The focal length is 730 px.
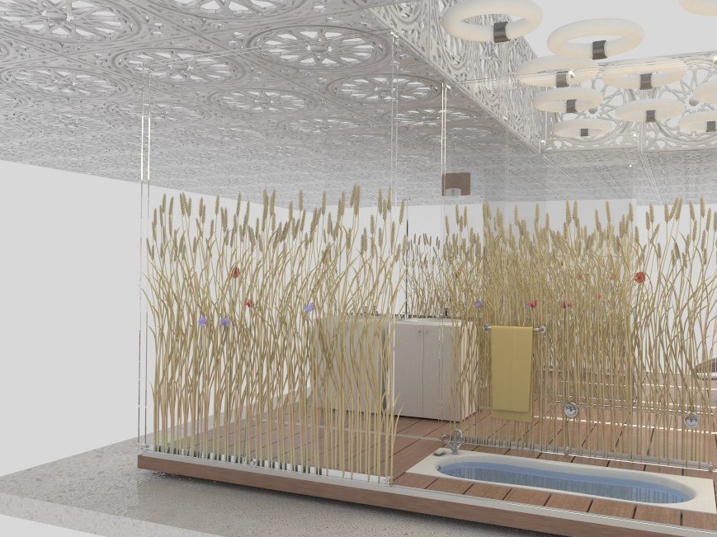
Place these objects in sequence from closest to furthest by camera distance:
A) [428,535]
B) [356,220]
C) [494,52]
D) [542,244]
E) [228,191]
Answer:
[428,535] → [356,220] → [228,191] → [542,244] → [494,52]

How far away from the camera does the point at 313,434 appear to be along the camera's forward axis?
4339 mm

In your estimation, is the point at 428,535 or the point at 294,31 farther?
the point at 294,31

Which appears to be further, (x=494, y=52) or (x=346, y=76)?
(x=494, y=52)

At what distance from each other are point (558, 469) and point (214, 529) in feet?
7.25

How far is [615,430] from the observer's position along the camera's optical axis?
4830mm

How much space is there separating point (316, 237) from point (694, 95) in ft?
8.39

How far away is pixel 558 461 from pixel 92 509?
2894mm

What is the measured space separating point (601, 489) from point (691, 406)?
33.8 inches

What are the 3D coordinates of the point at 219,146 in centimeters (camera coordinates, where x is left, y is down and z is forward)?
(89, -78, 464)

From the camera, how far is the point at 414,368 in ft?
20.1

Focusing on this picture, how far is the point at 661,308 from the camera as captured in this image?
4727 millimetres

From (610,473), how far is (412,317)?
2.55 m

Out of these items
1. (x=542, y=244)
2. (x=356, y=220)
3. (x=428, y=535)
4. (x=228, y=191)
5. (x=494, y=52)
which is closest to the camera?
(x=428, y=535)

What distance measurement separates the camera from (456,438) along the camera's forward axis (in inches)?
194

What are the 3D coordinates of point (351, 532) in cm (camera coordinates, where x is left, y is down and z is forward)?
(4, 140, 388)

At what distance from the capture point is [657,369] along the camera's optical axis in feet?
15.5

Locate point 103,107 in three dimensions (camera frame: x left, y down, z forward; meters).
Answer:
(2.48, -1.56, 7.08)

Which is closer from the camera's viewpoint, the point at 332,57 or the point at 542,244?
the point at 332,57

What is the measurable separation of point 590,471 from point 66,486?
3.32m

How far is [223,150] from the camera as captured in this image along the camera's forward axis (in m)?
4.62

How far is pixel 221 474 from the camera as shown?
4627 millimetres

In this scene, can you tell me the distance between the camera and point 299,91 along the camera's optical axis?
14.4ft
